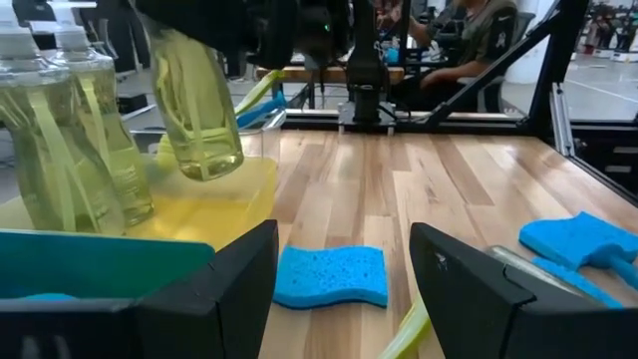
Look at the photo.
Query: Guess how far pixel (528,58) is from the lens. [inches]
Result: 26 inches
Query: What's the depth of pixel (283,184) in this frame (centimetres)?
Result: 55 centimetres
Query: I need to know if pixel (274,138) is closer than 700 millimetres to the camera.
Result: Yes
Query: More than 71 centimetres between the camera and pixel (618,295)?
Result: No
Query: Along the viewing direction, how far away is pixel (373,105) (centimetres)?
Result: 74 centimetres
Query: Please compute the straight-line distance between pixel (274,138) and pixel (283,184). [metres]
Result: 0.08 metres
